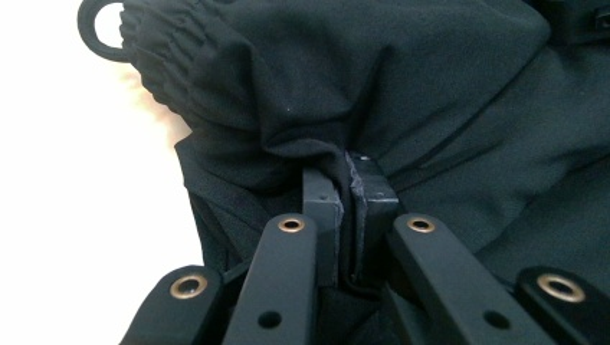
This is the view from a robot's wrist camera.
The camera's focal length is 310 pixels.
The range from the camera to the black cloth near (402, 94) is 10 centimeters.
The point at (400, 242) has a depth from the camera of 7 centimeters.
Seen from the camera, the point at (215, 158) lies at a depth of 11 centimeters.
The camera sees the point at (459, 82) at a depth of 10 centimeters.
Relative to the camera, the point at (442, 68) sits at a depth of 10 centimeters.
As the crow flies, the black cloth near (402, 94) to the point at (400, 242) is 5 centimeters.
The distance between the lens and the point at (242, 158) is 11 centimeters.
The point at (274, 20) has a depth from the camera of 9 centimeters.
